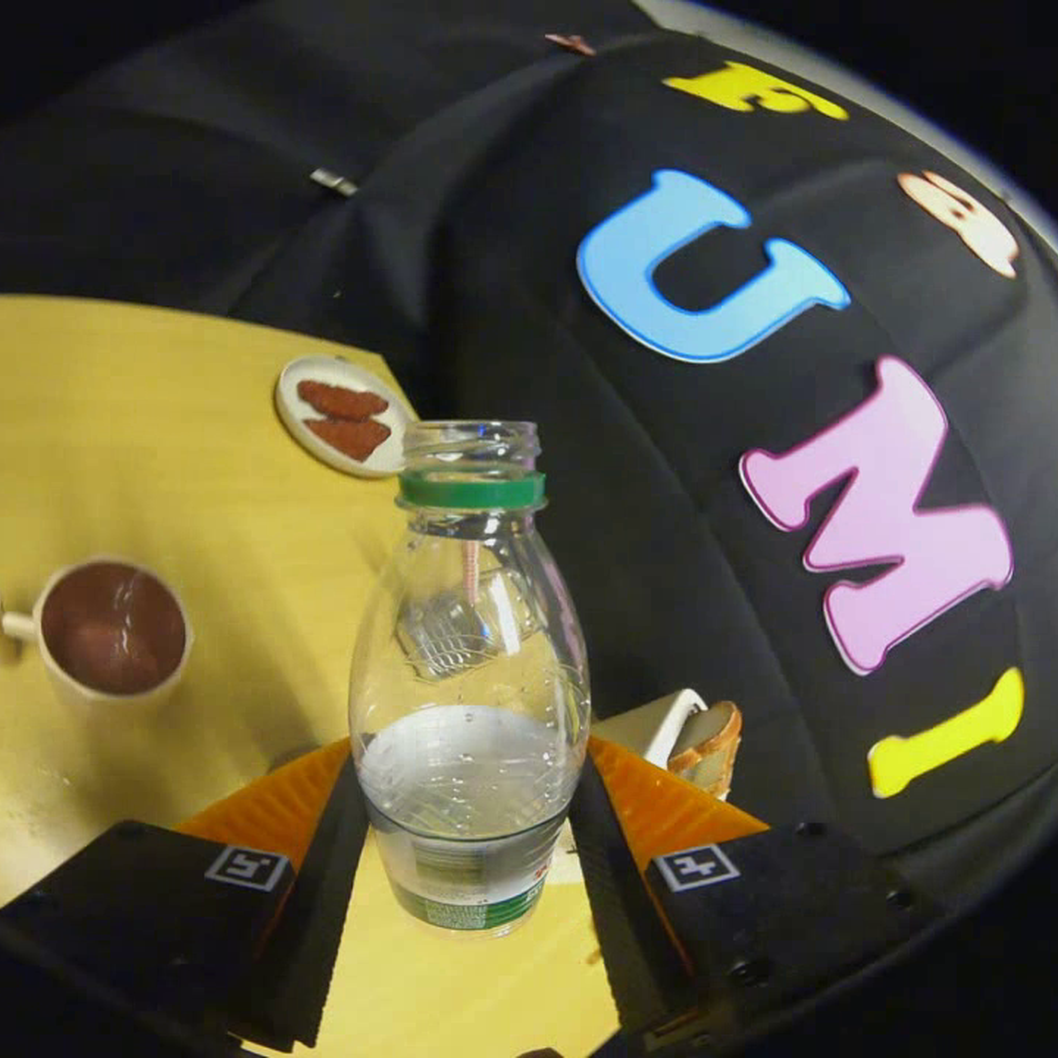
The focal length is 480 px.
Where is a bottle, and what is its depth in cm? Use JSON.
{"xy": [469, 691], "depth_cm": 9.6}
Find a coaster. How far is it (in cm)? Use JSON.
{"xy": [343, 416], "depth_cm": 57.7}
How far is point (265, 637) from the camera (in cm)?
35.2
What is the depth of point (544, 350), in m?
0.61
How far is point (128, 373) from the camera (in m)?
0.40
